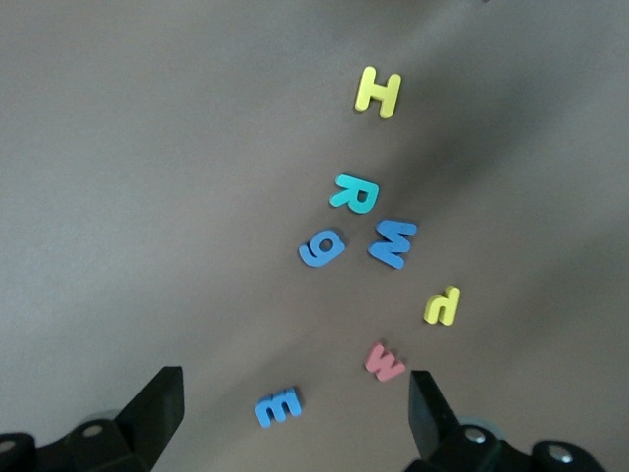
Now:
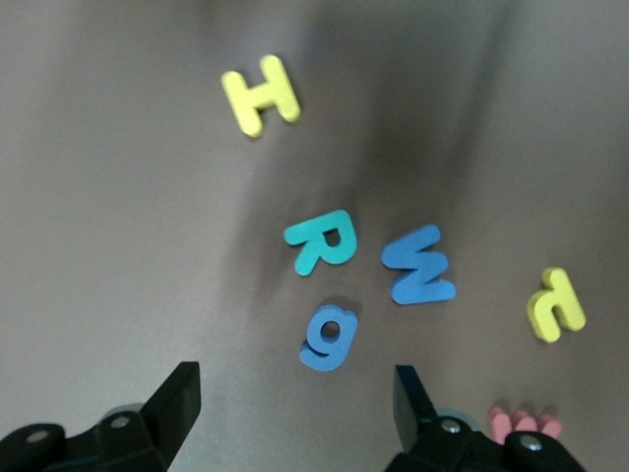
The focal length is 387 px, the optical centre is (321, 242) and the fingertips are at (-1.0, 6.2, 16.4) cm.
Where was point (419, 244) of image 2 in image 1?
[402, 230]
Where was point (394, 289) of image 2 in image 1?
[373, 245]
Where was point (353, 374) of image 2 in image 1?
[320, 276]
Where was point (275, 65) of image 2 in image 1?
[396, 81]
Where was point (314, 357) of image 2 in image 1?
[307, 254]
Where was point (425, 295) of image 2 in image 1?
[386, 258]
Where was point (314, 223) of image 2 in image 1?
[358, 181]
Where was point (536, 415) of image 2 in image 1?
[395, 358]
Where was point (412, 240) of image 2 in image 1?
[400, 226]
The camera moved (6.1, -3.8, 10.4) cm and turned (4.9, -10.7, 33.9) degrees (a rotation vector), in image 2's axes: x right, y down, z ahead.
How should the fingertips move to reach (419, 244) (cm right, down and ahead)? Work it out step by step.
Same point in image 1: (402, 230)
Lens distortion: small
With the camera's turn undone = (402, 230) rotated by (-4.9, 10.7, -33.9) degrees = (464, 195)
Disparity in y = 195 - 244 = -49 px
Pixels from centre = 195 - 242 = -47 px
Depth = (focal length × move down - pixels from centre × move ahead) / disparity = (387 × (-3.8) - (-47) × 10.4) / (-49) = (-1470.6 - (-488.8)) / (-49) = -981.8 / (-49) = 20.0 cm
Right of the camera = (x - centre x) × depth / focal length = (419 - 321) × 20.0 / 387 = 5.1 cm
Down from the camera = (y - centre y) × depth / focal length = (244 - 242) × 20.0 / 387 = 0.1 cm
Offset = (right, down, depth) - fingertips = (5.1, 0.1, 20.0) - (-1.0, 6.2, 16.4) = (6.1, -6.1, 3.6) cm
Between the fingers? no
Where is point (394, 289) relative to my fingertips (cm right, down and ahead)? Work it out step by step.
Same point in image 1: (373, 245)
Lens distortion: small
With the camera's turn undone = (373, 245) rotated by (-4.9, 10.7, -33.9) degrees = (447, 225)
Disparity in y = 225 - 289 = -64 px
Pixels from centre = 225 - 242 = -17 px
Depth = (focal length × move down - pixels from centre × move ahead) / disparity = (387 × (-3.8) - (-17) × 10.4) / (-64) = (-1470.6 - (-176.8)) / (-64) = -1293.8 / (-64) = 20.2 cm
Right of the camera = (x - centre x) × depth / focal length = (394 - 321) × 20.2 / 387 = 3.8 cm
Down from the camera = (y - centre y) × depth / focal length = (289 - 242) × 20.2 / 387 = 2.5 cm
Offset = (right, down, depth) - fingertips = (3.8, 2.5, 20.2) - (-1.0, 6.2, 16.4) = (4.8, -3.7, 3.8) cm
Between the fingers? no
